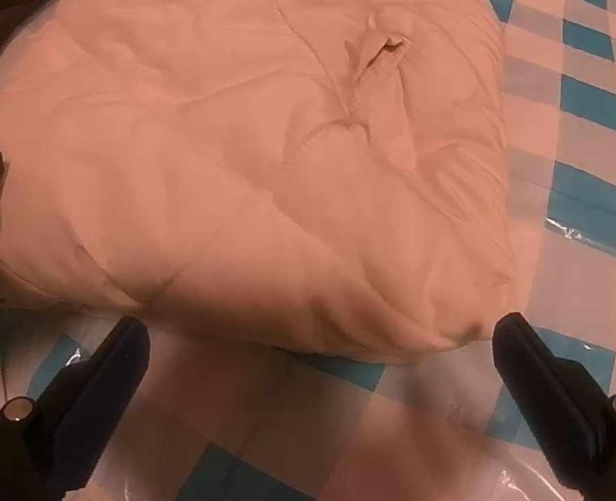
> What depth would a depth sensor at the camera report for the spot at pixel (370, 476)? I need it in inches. A rough figure will do.
About 7 inches.
> Compared with the spot at pixel (467, 45), is the spot at pixel (262, 486) closer to the camera?
Yes.
> is the spot at pixel (160, 65) behind the spot at pixel (413, 374) depth-wise
No.
> Which one is more in the foreground, the spot at pixel (328, 33) or the spot at pixel (277, 105)?
The spot at pixel (277, 105).
